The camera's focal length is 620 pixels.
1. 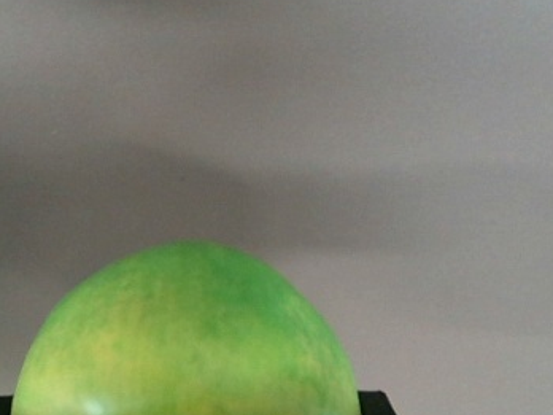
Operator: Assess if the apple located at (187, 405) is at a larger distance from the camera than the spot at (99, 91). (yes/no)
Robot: No
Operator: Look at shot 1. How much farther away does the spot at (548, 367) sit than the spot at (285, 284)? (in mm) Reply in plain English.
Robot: Roughly 152 mm farther from the camera.
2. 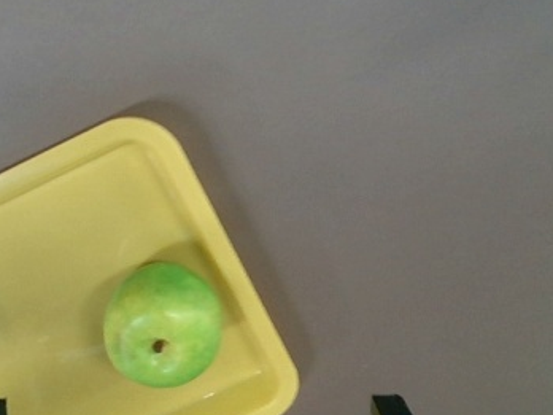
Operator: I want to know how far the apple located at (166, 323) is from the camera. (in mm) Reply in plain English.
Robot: It's about 393 mm away.
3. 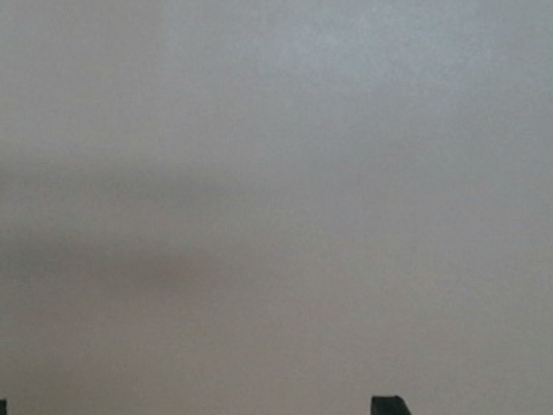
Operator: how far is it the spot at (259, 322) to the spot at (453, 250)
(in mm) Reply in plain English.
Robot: Estimated: 219 mm.
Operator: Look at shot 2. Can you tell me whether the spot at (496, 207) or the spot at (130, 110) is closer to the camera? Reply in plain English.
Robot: The spot at (130, 110).
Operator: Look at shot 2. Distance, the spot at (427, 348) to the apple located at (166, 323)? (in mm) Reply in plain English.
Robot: Roughly 231 mm in a straight line.
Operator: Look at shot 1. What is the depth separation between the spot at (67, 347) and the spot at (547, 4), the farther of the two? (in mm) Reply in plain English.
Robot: About 91 mm.
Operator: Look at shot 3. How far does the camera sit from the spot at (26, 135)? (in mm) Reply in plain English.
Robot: Depth: 629 mm.
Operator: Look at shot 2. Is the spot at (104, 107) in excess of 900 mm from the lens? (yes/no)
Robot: No
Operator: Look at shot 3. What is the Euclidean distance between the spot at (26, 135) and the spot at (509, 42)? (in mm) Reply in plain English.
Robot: Approximately 505 mm.
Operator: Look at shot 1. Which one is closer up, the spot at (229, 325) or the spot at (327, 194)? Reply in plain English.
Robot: The closer one is the spot at (229, 325).
